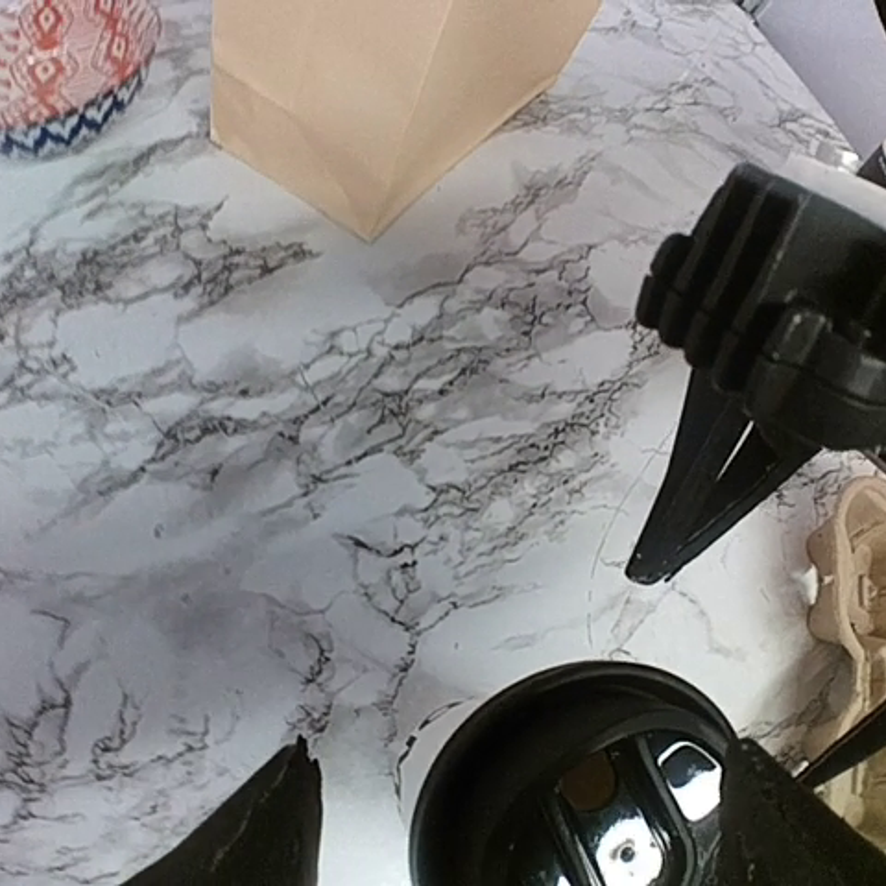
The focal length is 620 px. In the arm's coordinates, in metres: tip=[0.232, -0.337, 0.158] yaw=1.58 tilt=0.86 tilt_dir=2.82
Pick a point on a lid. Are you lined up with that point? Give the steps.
Lid: pixel (586, 785)
Going straight down, the gripper lands at: (467, 760)
Error right in the picture ≈ 0.024 m
Error up in the picture ≈ -0.006 m
Picture right, in the arm's axes = (cos(yaw), sin(yaw)) = (cos(1.58), sin(1.58)) = (-0.009, 1.000)
Picture up, in the arm's axes = (-sin(yaw), cos(yaw)) = (-1.000, -0.009)
Move = error right × picture right + error up × picture up = 0.024 × (-0.009, 1.000) + (-0.006) × (-1.000, -0.009) = (0.006, 0.024) m
Goal = tip + move = (0.232, -0.337) + (0.006, 0.024) = (0.238, -0.313) m
Distance to move = √(0.006² + 0.024²) = 0.025 m
Lined up (within 0.02 m)? 0.025 ≥ 0.02, so no
